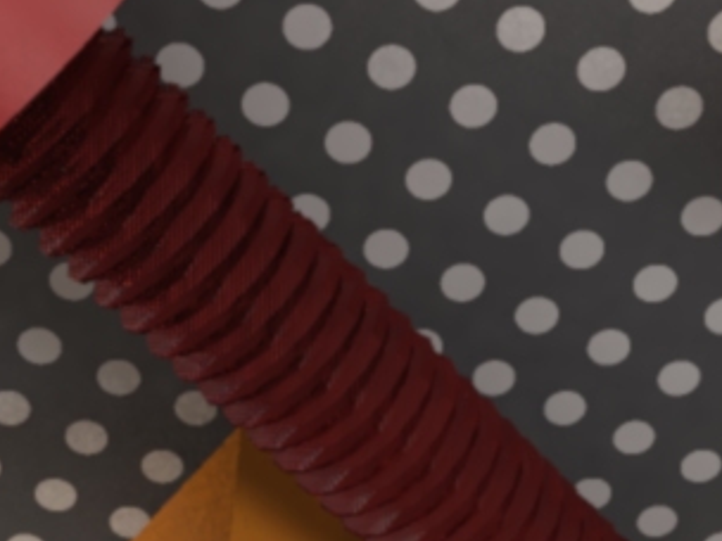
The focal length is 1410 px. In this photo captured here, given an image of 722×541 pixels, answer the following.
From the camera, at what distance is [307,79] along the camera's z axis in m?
0.143

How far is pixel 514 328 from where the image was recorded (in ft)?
0.524

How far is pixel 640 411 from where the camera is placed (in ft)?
0.546

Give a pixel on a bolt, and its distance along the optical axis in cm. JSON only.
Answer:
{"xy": [181, 238], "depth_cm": 12.2}

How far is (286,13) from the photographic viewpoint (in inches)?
5.49

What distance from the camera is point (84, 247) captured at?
0.406 ft

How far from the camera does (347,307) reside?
0.435ft
